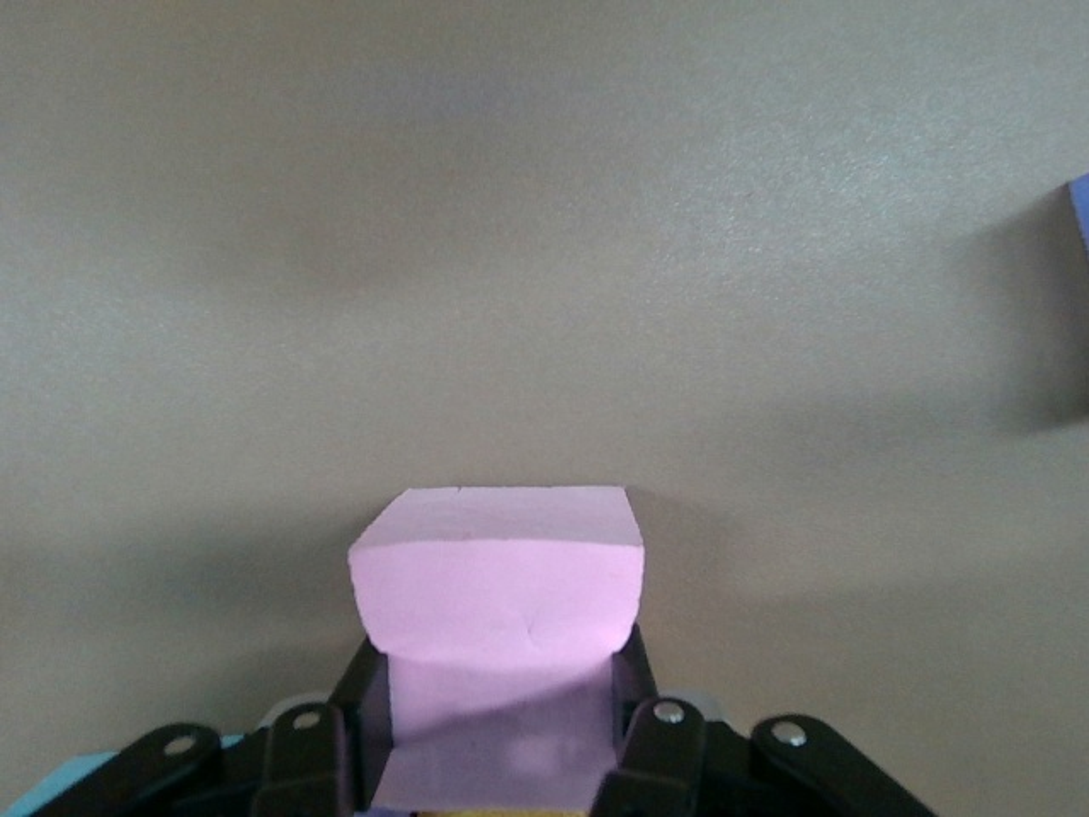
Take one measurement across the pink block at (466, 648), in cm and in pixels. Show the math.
True span ≈ 5.2 cm
Endpoints: (378, 648), (620, 648)
Span in the image = 620 − 378 = 242 px
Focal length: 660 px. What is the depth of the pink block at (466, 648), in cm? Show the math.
Distance = focal length × true span ÷ span in the image = 660 × 5.2 ÷ 242 = 14.2 cm
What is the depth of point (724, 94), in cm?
19.1
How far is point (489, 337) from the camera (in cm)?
19.9
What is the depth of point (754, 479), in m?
0.197
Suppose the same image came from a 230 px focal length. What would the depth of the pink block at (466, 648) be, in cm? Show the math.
Distance = focal length × true span ÷ span in the image = 230 × 5.2 ÷ 242 = 4.9 cm
